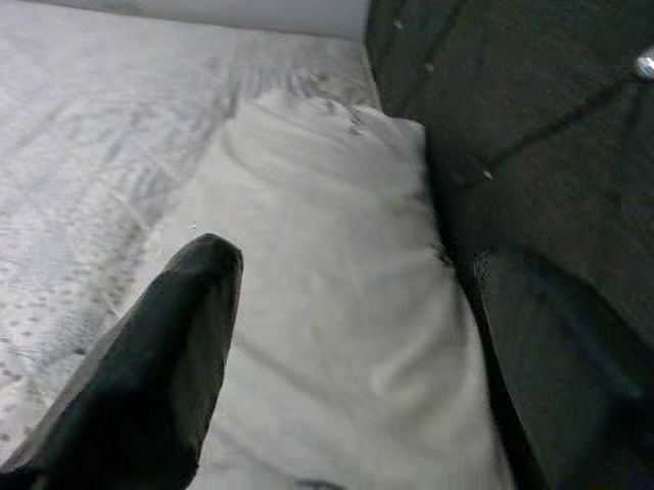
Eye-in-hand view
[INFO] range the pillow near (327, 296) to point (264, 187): 5.9 in.
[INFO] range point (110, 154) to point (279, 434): 23.8 in.
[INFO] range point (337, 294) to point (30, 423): 12.1 in.
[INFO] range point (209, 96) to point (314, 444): 31.3 in.
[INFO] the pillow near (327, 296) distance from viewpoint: 12.3 in.
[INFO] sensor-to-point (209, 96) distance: 34.4 in.
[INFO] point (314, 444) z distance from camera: 9.7 in.
